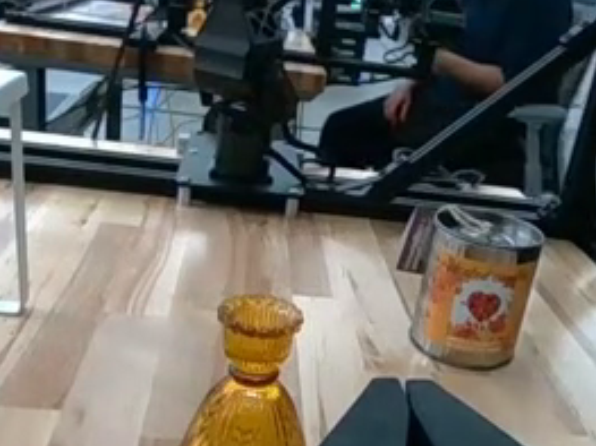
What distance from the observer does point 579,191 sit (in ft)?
2.564

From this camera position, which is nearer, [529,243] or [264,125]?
[529,243]

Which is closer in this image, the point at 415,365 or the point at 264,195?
the point at 415,365

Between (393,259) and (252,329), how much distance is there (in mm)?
367

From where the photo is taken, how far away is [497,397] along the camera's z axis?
1.540 feet

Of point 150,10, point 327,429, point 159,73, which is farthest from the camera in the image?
point 150,10

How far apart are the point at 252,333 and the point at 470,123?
496 mm

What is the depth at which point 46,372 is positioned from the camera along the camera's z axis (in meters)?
0.432

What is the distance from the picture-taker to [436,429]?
0.277 ft

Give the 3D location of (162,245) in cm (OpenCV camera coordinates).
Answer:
(-11.6, 2.1, 63.8)

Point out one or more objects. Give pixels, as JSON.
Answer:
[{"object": "person", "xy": [504, 1]}]

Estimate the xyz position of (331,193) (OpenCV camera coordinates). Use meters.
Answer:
(0.037, -0.030, 0.779)

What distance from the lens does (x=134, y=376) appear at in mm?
438

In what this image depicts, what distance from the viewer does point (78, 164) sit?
77.2 centimetres

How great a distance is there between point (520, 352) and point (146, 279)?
0.289 metres

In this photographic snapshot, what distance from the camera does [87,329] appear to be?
1.592ft

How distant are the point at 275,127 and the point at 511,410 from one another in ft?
1.575

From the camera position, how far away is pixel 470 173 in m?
0.860
